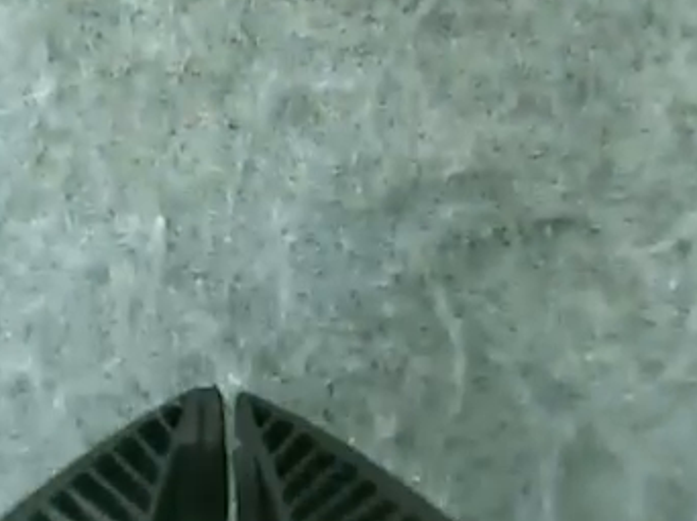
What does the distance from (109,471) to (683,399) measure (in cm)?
10.2

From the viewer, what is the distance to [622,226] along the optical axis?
174 mm

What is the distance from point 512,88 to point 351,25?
0.033 m

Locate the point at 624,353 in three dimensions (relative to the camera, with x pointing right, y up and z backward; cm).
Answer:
(4.8, -1.6, -16.7)

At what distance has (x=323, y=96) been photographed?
0.174 meters

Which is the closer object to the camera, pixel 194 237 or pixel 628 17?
pixel 194 237

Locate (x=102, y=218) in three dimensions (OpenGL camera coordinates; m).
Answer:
(-0.044, 0.007, -0.162)

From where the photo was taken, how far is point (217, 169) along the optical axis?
0.548ft

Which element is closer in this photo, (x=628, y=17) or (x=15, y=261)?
(x=15, y=261)

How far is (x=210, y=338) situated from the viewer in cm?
15.8

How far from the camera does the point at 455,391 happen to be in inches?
6.34

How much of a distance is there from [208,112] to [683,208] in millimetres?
90

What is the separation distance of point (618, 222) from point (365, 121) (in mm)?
50

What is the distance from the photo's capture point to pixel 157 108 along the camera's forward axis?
0.169m

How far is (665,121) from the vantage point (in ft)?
0.594

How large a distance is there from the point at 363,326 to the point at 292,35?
0.058 m

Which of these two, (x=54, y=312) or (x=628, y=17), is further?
(x=628, y=17)

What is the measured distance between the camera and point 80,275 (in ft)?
0.521

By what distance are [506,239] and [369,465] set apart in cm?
6.8

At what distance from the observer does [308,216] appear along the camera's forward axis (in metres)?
0.167

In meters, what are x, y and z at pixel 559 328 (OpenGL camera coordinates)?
(0.037, -0.012, -0.167)
